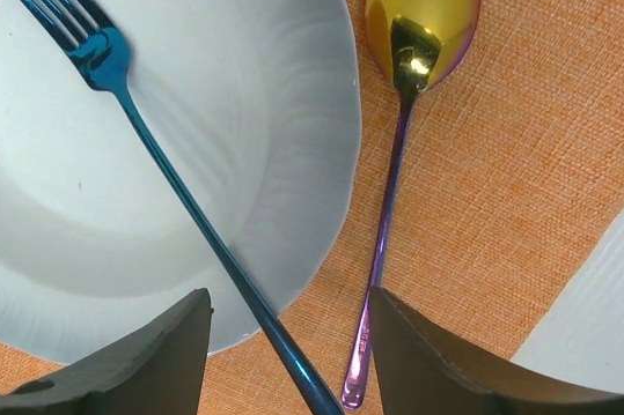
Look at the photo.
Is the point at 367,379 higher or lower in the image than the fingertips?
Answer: The point at 367,379 is lower in the image.
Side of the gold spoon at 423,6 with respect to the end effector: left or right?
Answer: Right.
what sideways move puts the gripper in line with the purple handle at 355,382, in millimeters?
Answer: From here, 33mm right.
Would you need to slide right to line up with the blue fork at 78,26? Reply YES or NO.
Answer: NO
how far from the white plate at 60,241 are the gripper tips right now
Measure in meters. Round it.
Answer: About 0.12m straight-line.
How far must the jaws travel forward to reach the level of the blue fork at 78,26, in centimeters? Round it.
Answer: 9cm forward.
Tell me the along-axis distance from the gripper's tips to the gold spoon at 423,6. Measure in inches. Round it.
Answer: 3in more.
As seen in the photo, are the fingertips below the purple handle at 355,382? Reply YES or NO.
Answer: NO.
